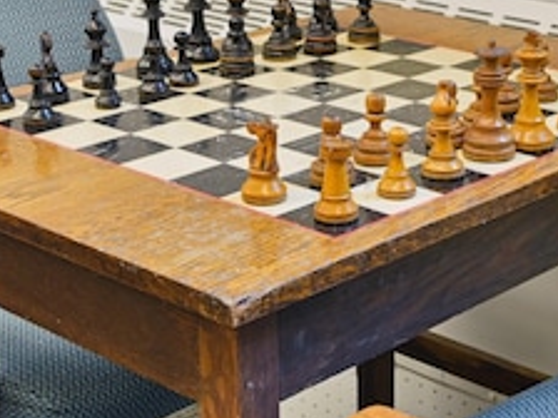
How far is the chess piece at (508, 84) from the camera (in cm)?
151.1
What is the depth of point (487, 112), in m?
1.38
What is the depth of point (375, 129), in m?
1.34
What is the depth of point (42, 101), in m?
1.51
